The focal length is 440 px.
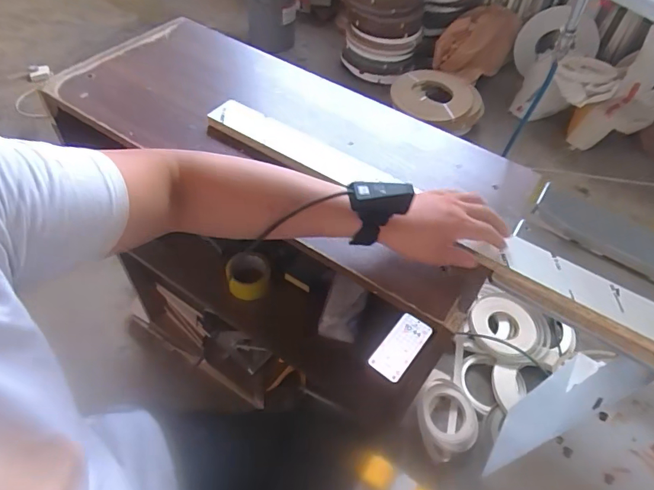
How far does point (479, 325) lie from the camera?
1.483m

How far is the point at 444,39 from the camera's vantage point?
2224 millimetres

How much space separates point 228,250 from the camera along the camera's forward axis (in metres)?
1.113

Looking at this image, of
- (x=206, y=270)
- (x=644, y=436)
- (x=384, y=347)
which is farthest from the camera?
(x=206, y=270)

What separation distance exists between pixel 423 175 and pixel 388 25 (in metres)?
1.693

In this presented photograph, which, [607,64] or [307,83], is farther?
[607,64]

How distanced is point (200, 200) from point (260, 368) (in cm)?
96.8

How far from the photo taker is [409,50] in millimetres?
2185

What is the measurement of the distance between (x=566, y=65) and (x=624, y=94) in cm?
31.8

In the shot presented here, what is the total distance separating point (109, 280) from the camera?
141.0cm

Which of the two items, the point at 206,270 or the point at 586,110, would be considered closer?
the point at 206,270

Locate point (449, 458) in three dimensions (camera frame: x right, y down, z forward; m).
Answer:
(0.353, 0.616, 1.276)

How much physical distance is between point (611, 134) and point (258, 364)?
195.3cm

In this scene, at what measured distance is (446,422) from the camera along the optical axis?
53.08 inches

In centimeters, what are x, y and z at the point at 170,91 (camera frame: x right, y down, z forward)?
(-27.9, -27.4, 78.7)

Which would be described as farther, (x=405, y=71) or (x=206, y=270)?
(x=405, y=71)

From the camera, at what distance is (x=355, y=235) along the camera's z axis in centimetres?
53.7

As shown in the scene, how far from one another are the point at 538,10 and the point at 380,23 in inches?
30.82

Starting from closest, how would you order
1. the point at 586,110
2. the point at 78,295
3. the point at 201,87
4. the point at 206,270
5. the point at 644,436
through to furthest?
1. the point at 644,436
2. the point at 201,87
3. the point at 206,270
4. the point at 78,295
5. the point at 586,110

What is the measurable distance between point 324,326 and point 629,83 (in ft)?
6.052

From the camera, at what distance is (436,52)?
2248mm

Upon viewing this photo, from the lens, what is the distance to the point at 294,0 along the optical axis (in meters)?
2.583

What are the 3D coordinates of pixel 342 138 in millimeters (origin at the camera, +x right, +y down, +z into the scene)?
(26, -177, 735)
